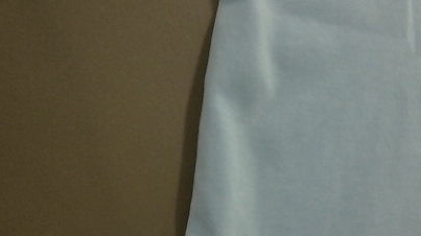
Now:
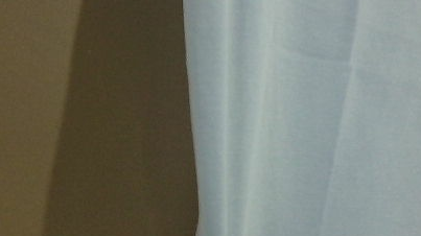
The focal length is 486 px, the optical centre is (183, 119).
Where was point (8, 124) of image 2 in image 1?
[133, 187]
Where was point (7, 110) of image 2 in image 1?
[131, 169]
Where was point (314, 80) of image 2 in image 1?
out of view
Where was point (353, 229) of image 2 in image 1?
out of view
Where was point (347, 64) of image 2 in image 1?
out of view
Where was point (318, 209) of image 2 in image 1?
out of view
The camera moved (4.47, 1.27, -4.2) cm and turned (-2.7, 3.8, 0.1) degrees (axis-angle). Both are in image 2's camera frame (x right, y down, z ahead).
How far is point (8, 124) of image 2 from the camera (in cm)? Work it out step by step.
Match in image 1: (133, 187)
Lens distortion: small
With the camera's turn undone = (133, 187) rotated by (2.7, -3.8, -0.1) degrees = (101, 164)
Shift in x = 101 − 8 = 93 px
Pixels from centre = 101 − 183 = -82 px
Depth = (focal length × move right − pixels from centre × move ahead) / shift = (486 × 4.47 − (-82) × (-4.2)) / 93 = (2172.42 − 344.4) / 93 = 1828.02 / 93 = 19.7 cm
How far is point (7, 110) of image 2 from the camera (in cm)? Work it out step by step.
Match in image 1: (131, 169)
Lens distortion: small
With the camera's turn undone = (131, 169) rotated by (2.7, -3.8, -0.1) degrees = (98, 146)
Shift in x = 98 − 7 = 91 px
Pixels from centre = 98 − 183 = -85 px
Depth = (focal length × move right − pixels from centre × move ahead) / shift = (486 × 4.47 − (-85) × (-4.2)) / 91 = (2172.42 − 357) / 91 = 1815.42 / 91 = 19.9 cm
